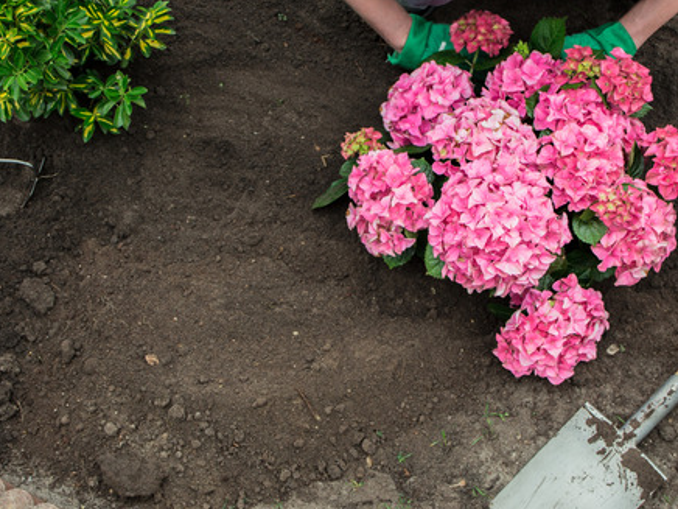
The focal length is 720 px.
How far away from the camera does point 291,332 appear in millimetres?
2302

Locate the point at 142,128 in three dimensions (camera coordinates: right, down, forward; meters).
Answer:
(-0.64, -0.41, 2.52)

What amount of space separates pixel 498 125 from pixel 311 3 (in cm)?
106

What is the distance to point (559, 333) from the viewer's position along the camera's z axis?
1927mm

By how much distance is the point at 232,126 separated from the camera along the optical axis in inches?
98.7

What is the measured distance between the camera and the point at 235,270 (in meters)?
2.37

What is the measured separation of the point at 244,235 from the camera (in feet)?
7.87

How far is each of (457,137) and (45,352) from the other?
142 centimetres

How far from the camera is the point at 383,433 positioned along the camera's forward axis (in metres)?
2.19

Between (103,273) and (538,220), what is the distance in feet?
4.57

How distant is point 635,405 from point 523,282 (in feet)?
2.07

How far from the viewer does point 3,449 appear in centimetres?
226

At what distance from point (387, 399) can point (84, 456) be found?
92cm

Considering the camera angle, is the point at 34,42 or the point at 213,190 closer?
the point at 34,42

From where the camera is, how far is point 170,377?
2.28 metres

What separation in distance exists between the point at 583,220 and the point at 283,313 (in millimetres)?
974

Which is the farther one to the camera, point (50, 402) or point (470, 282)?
point (50, 402)

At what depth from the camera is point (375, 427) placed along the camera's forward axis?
2191 mm

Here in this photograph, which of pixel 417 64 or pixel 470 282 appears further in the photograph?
pixel 417 64

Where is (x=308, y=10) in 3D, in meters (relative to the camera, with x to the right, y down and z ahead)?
(-0.10, -0.86, 2.63)

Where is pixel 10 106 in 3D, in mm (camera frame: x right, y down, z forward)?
(-920, -412, 2190)
